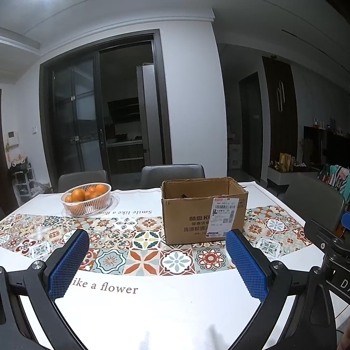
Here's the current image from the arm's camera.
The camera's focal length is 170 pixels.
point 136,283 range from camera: 0.32 meters
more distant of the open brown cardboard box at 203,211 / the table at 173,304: the open brown cardboard box
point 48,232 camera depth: 0.48 meters
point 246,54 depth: 2.10 meters
